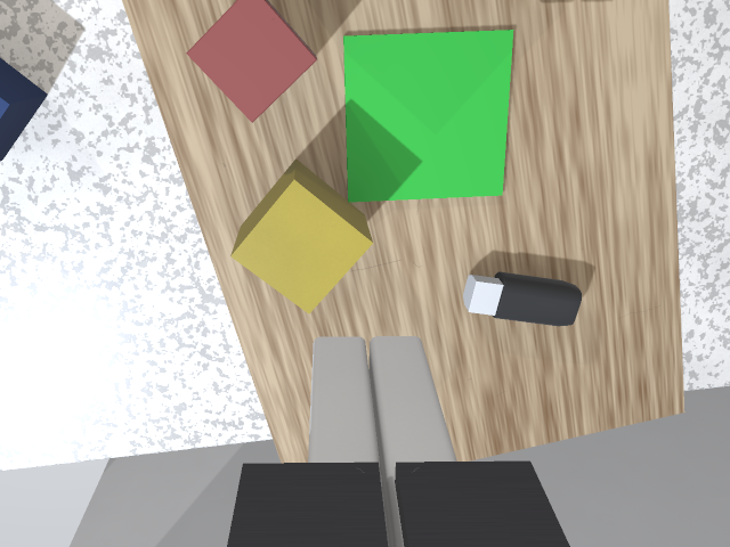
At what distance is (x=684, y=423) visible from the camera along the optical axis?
702 mm

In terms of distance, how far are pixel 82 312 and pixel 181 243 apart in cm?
6.2

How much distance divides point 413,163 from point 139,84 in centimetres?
12.4

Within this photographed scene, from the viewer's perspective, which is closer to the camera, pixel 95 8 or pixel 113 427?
pixel 95 8

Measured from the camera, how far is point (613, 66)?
27.7 centimetres

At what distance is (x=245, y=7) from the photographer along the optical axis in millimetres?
223

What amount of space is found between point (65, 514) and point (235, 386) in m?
1.103

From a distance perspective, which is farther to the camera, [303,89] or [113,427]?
[113,427]

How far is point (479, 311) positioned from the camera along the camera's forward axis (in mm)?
298

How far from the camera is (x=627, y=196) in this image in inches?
11.79

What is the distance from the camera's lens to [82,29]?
0.825ft

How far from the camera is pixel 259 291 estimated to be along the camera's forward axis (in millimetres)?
301

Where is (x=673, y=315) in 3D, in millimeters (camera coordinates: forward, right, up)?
(326, 157, -21)

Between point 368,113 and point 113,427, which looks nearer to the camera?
point 368,113

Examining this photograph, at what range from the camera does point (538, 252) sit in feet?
1.005

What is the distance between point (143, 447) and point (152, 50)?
0.203m

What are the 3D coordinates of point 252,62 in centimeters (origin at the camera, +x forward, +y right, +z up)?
(23.0, -4.2, 7.9)
